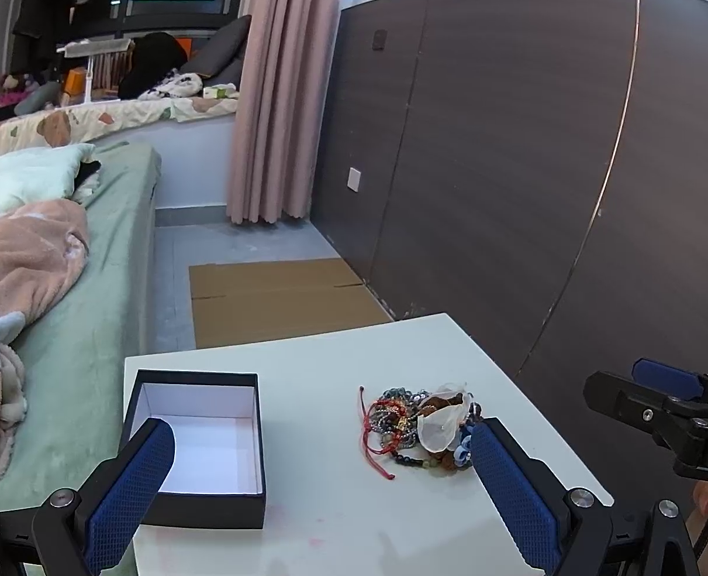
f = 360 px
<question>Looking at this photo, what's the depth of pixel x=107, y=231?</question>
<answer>23.0 inches.</answer>
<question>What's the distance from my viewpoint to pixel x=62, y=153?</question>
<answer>25.7 inches.</answer>
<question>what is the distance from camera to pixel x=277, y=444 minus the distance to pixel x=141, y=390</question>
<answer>1.9 inches.</answer>
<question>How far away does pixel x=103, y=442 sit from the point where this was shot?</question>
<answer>9.8 inches.</answer>
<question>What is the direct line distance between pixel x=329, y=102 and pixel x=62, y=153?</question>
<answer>50.9 inches.</answer>
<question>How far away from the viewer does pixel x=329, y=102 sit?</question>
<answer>64.3 inches.</answer>
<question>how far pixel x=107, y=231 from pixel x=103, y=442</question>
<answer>19.5 inches.</answer>
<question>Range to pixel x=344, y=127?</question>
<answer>59.9 inches.</answer>
